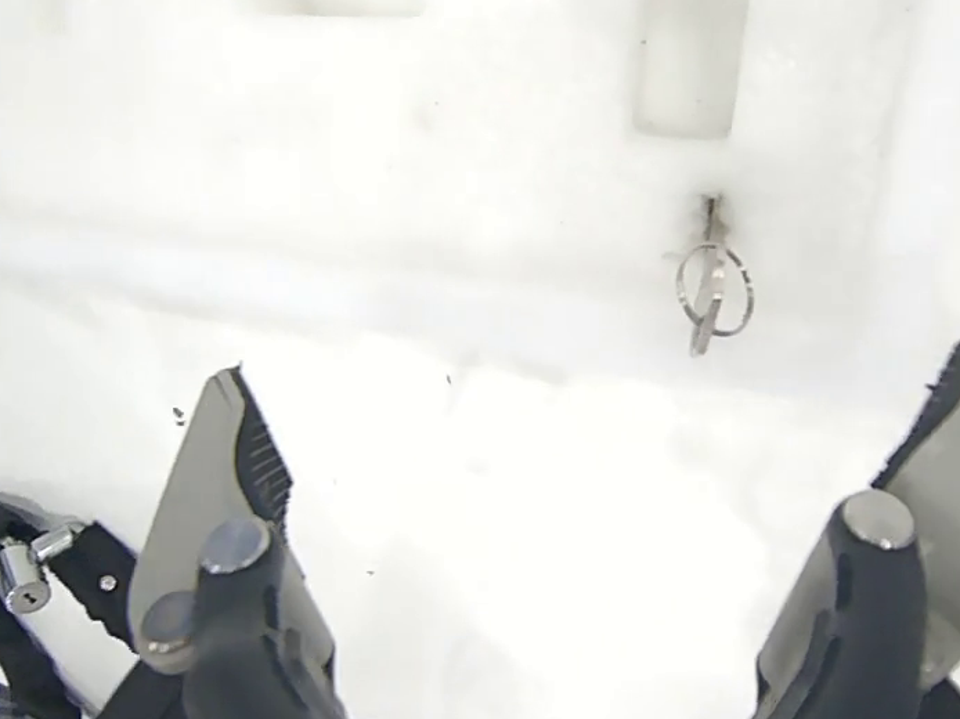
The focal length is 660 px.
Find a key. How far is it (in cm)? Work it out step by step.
Position in the image: (711, 289)
Endpoints: (675, 282), (745, 265)
Size in pixels = sqrt((745 - 675)**2 + (282 - 265)**2) = 72 px
Physical size ~ 1.7 cm
Depth = focal length * physical size / size in pixels = 660 * 1.7 / 72 = 15.6 cm
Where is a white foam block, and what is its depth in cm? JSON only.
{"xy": [491, 224], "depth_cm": 16.6}
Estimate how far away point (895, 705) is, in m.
0.066
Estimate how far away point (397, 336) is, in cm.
23.0
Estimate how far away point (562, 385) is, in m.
0.220
